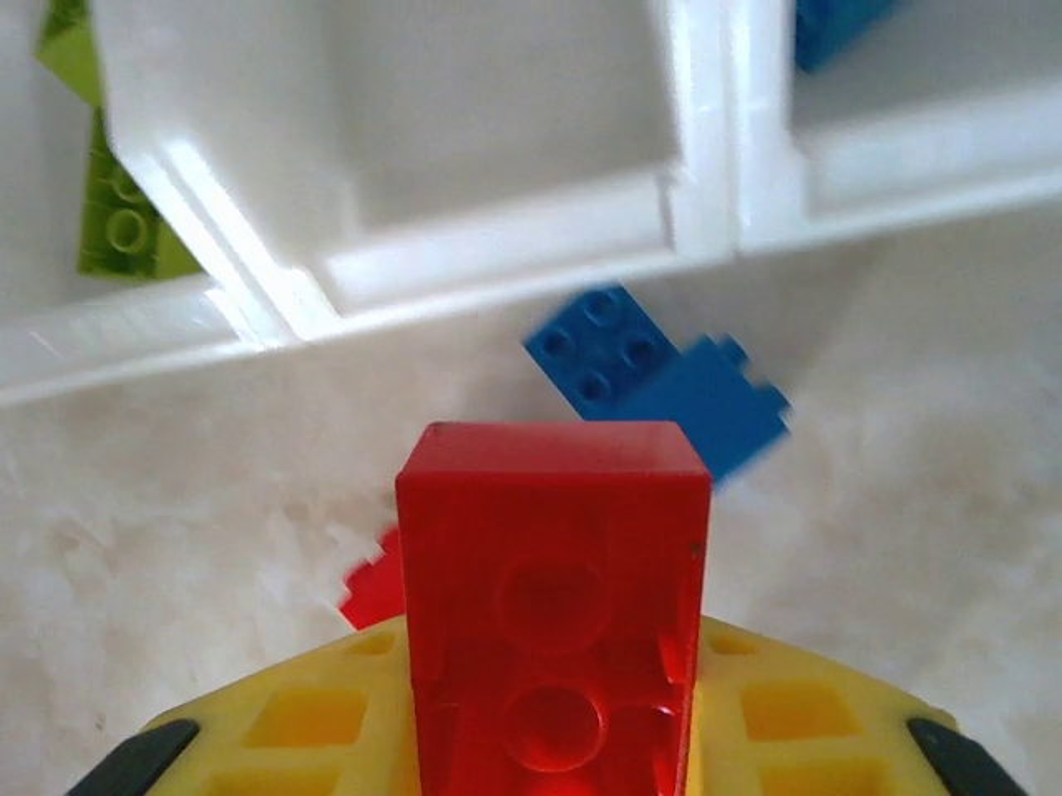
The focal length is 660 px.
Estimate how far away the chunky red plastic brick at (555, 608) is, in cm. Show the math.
Physical size ~ 2.9 cm
Endpoints: (407, 608), (699, 608)
Size in pixels = 699 - 407 = 292 px
Distance = focal length * physical size / size in pixels = 660 * 2.9 / 292 = 6.6 cm
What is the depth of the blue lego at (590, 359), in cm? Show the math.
Physical size ~ 3.1 cm
Endpoints: (558, 387), (646, 313)
Size in pixels = sqrt((646 - 558)**2 + (387 - 313)**2) = 115 px
Distance = focal length * physical size / size in pixels = 660 * 3.1 / 115 = 17.8 cm
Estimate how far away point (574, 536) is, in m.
0.06
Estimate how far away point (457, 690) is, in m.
0.07
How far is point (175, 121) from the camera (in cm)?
13.8
